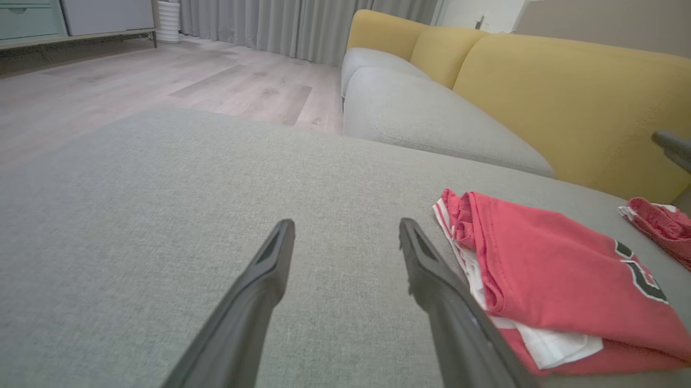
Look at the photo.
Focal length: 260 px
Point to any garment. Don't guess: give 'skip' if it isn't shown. (545, 269)
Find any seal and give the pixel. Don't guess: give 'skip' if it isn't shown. skip
